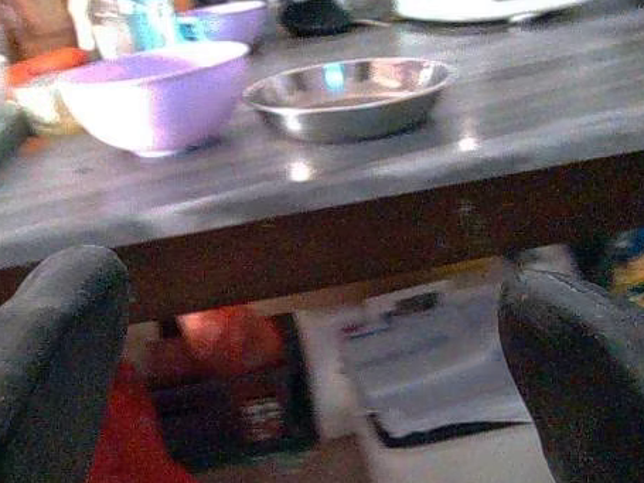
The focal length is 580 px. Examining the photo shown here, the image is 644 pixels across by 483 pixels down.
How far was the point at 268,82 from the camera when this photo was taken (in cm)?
47.6

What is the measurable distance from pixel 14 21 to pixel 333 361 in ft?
2.35

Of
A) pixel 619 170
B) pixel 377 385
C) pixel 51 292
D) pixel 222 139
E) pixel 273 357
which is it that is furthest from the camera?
pixel 273 357

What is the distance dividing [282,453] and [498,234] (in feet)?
2.68

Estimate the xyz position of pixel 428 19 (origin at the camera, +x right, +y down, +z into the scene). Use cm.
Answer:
(14.8, -31.2, 81.3)

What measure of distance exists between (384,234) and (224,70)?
16.0cm

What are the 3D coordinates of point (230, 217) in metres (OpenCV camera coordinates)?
(-0.056, -0.015, 0.346)

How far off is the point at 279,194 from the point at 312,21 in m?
0.60

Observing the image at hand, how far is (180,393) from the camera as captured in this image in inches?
38.78

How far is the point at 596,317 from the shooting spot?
8.0 cm

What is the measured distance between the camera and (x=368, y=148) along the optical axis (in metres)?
0.39

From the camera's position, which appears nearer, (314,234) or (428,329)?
(314,234)

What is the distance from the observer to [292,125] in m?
0.40

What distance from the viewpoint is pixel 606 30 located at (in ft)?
2.11

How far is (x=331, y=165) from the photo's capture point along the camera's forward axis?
0.38 metres

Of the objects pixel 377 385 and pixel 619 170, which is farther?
pixel 377 385

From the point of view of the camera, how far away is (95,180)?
40.1 cm

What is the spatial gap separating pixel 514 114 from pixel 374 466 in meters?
0.61

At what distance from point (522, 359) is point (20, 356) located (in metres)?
0.07

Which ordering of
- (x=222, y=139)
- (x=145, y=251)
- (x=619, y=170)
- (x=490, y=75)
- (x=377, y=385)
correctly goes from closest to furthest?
(x=145, y=251), (x=619, y=170), (x=222, y=139), (x=490, y=75), (x=377, y=385)

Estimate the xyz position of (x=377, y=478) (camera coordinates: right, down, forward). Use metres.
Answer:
(0.083, 0.355, 0.860)

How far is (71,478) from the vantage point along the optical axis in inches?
2.87
